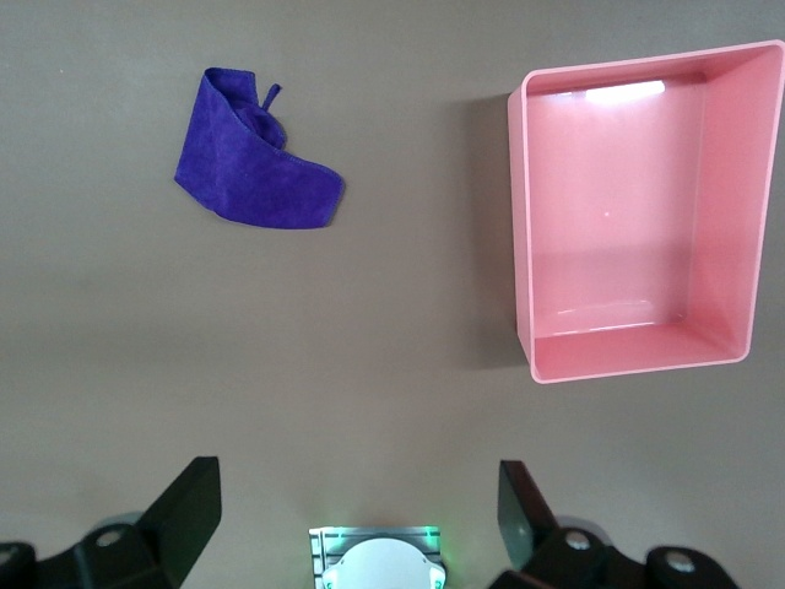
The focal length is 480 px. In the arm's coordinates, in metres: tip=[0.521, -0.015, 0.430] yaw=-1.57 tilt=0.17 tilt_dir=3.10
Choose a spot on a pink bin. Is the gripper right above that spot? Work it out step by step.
Pink bin: at (520, 222)
Where the gripper would land: (385, 244)
Error right in the image ≈ 0.150 m
Error up in the image ≈ 0.033 m
Image right, in the arm's axes = (cos(yaw), sin(yaw)) = (cos(-1.57), sin(-1.57)) = (0.001, -1.000)
Image up, in the arm's axes = (-sin(yaw), cos(yaw)) = (1.000, 0.001)
Move = error right × image right + error up × image up = 0.150 × (0.001, -1.000) + 0.033 × (1.000, 0.001) = (0.033, -0.150) m
New position = tip + move = (0.521, -0.015) + (0.033, -0.150) = (0.554, -0.165) m
Distance to move = √(0.033² + (-0.150)²) = 0.154 m
Lined up (within 0.02 m)? 0.154 ≥ 0.02, so no
